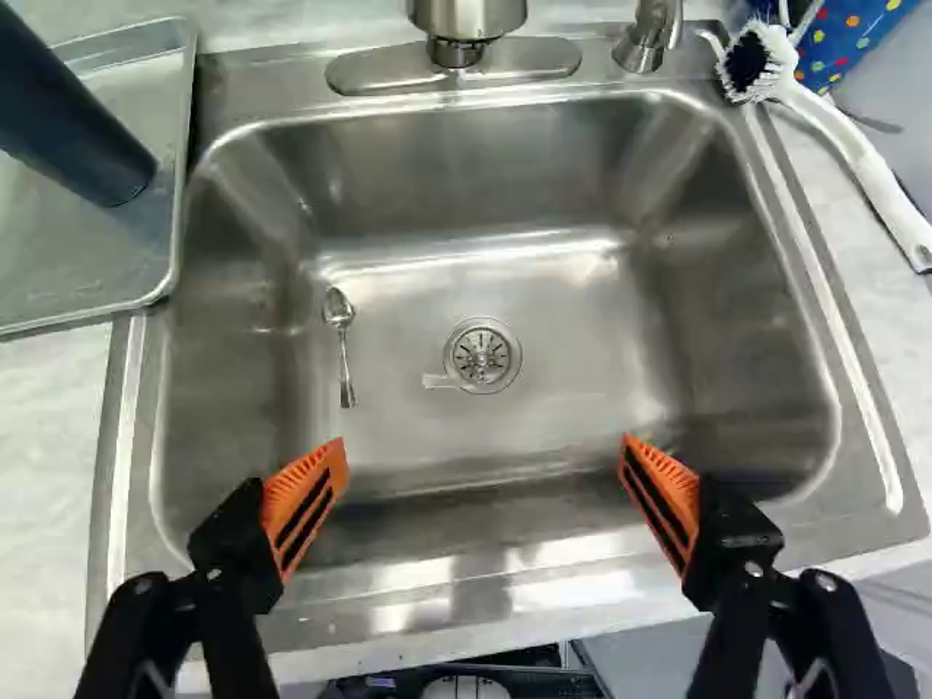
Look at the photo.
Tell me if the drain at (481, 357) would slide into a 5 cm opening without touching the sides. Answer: no
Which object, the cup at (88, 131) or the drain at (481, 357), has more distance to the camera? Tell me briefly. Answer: The drain lies farther out.
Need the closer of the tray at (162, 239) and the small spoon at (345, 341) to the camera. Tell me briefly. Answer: The tray, it seems.
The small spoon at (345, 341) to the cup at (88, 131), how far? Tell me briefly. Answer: Just about 30.4 cm.
